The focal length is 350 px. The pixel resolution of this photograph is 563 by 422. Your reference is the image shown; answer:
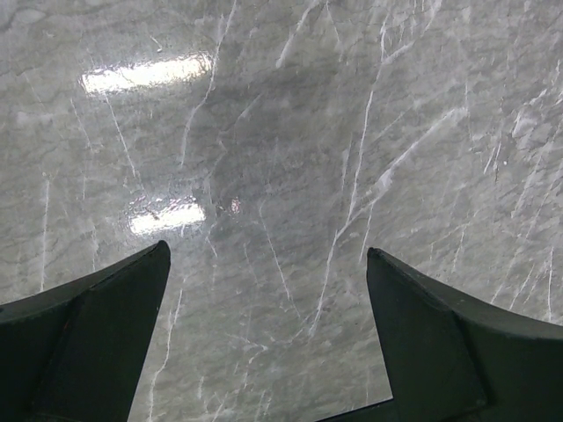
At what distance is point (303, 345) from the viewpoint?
1.120ft

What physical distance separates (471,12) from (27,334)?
0.335 meters

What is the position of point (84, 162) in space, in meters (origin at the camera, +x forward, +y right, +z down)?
(0.248, -0.142, -0.037)

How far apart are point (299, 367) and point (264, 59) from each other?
0.946ft

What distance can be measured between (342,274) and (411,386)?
22.6 centimetres

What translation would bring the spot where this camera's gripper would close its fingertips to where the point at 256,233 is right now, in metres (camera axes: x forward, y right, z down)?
(0.142, -0.014, -0.001)

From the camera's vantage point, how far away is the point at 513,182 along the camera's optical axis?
12.85 inches

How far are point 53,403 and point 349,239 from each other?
26.1 cm

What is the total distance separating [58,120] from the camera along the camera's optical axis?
0.235 meters

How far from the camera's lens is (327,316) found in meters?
0.335

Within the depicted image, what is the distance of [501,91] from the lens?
0.963 feet

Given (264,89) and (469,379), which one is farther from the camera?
(264,89)

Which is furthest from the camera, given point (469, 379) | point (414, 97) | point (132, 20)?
point (414, 97)

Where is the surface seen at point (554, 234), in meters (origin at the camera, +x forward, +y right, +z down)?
(0.358, 0.289, 0.022)

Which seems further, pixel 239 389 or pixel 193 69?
pixel 239 389

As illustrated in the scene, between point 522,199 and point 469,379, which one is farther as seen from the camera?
point 522,199

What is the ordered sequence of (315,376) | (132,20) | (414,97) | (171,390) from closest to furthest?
(132,20)
(414,97)
(171,390)
(315,376)

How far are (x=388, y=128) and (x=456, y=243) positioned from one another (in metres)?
0.140

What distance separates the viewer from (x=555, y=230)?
357mm

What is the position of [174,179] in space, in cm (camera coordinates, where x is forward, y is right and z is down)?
(26.4, -8.1, -2.6)

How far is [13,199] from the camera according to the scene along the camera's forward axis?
24.6cm

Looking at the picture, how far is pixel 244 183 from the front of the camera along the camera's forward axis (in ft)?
0.904

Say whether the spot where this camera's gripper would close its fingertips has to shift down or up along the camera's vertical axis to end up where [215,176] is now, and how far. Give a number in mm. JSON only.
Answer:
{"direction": "up", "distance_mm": 47}

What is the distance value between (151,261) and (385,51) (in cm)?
23.5

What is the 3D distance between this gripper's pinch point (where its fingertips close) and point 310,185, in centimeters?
14.7

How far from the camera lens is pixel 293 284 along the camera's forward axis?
315 mm

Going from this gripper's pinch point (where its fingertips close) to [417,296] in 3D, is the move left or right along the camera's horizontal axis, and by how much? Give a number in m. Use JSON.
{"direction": "right", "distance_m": 0.043}
